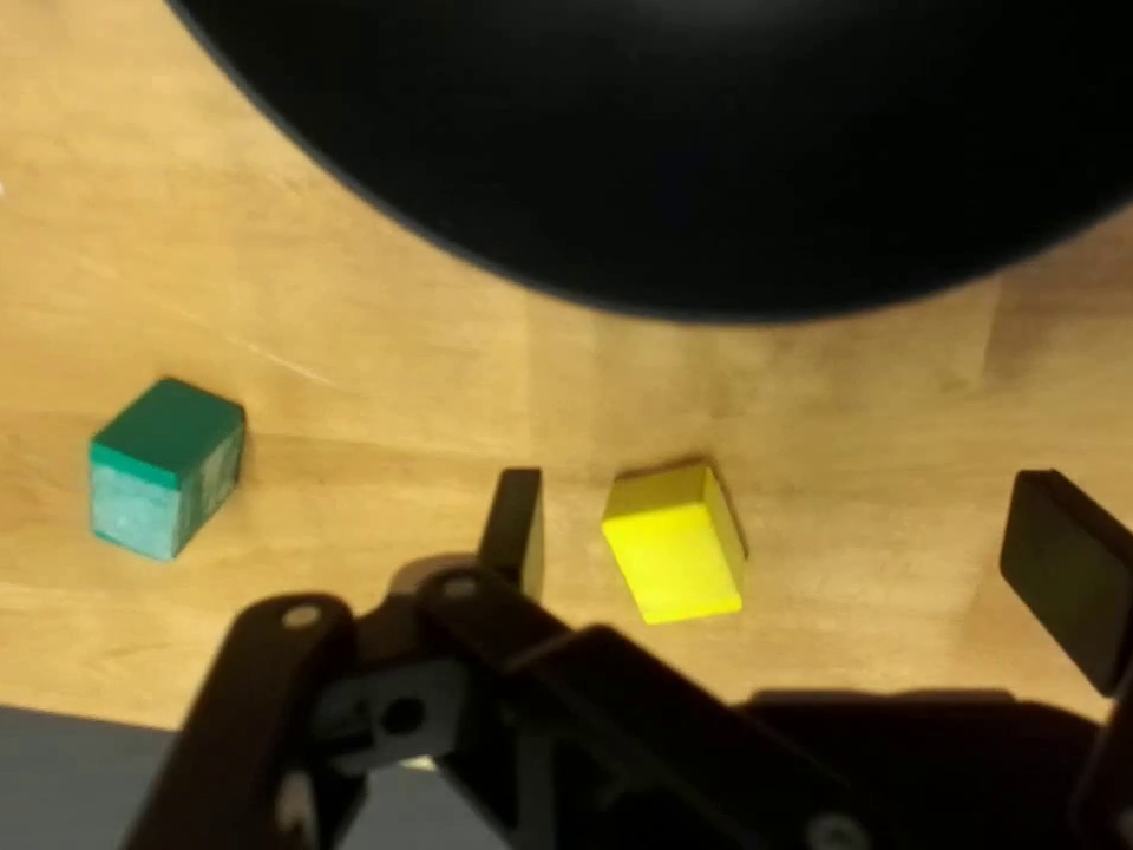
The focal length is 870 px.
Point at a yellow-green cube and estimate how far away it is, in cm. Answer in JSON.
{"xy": [668, 521], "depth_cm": 21.6}
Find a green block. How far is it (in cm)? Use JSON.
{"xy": [165, 452], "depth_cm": 22.1}
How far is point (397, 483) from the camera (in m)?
0.25
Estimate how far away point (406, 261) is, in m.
0.21
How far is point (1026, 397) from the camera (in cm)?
20.3
